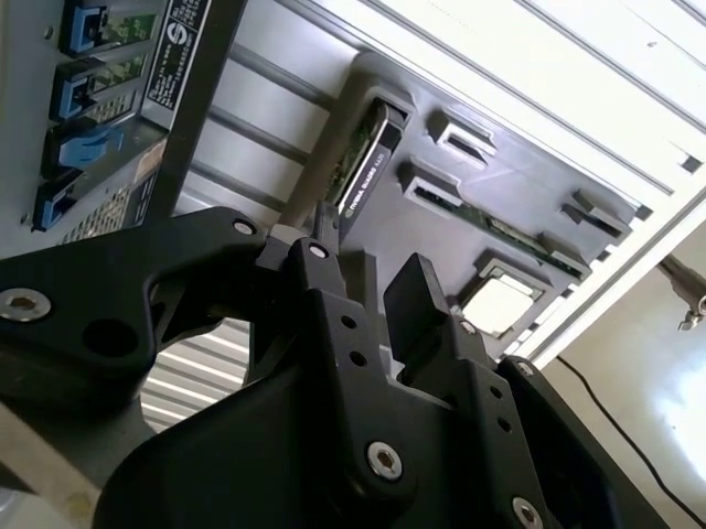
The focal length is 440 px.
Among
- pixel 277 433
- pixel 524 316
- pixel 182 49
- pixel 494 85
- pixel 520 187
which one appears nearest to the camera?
pixel 277 433

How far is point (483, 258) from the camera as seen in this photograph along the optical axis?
1.040 feet

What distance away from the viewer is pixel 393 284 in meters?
0.154

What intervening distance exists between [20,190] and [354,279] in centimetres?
20.2

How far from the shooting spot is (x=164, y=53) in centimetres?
23.4

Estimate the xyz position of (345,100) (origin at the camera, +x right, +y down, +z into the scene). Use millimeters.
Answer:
(-4, -97, 259)

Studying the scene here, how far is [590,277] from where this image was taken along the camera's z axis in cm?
33.4

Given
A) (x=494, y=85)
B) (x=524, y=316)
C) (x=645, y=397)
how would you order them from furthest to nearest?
(x=645, y=397)
(x=524, y=316)
(x=494, y=85)

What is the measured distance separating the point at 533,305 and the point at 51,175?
0.317 meters

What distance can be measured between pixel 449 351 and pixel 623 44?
0.799 feet

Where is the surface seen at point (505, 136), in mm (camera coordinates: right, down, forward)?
(96, -80, 271)

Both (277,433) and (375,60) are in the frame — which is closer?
(277,433)

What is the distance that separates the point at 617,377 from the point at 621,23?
5.614ft

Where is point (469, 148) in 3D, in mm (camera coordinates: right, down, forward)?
(69, -68, 256)

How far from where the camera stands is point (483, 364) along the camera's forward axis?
4.27 inches

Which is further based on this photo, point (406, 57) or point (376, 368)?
point (406, 57)

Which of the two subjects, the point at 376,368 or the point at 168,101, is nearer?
the point at 376,368

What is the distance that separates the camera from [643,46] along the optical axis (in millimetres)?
249

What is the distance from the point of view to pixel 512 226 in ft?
0.993

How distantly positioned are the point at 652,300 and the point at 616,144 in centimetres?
142.5

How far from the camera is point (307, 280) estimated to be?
97mm

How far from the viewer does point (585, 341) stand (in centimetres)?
151.6
